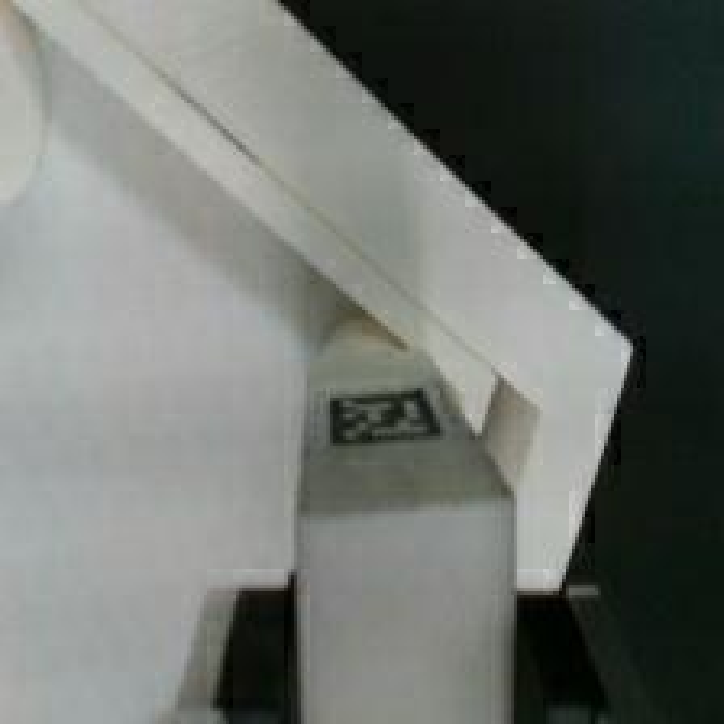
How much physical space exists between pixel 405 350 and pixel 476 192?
0.148ft

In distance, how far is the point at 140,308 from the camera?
0.492ft

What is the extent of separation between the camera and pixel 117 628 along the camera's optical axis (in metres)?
0.160

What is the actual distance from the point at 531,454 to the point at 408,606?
0.083 m

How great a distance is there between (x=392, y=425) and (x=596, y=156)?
11.1 cm

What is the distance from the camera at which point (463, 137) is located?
15.7 cm

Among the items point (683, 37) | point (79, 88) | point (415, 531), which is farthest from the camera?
point (683, 37)

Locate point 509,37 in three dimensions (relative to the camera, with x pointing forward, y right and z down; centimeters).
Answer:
(15.5, 4.3, -5.4)

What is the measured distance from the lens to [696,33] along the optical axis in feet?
0.532

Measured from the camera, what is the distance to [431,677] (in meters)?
0.071

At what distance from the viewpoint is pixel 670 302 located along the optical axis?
0.172m

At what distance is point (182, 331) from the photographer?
0.152 meters

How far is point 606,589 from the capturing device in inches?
7.14

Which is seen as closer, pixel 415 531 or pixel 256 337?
pixel 415 531

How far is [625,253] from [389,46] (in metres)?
0.086

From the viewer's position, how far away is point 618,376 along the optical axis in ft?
0.468

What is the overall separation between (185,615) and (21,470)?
0.176 feet

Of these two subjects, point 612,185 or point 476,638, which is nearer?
point 476,638

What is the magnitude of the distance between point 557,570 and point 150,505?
122 millimetres

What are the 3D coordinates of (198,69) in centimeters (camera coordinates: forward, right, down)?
(12.0, -4.0, -3.8)

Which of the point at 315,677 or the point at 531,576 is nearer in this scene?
the point at 315,677

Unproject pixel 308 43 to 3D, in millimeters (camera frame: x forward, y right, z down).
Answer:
(122, -14, -42)

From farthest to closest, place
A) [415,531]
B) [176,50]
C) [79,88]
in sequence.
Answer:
[79,88]
[176,50]
[415,531]
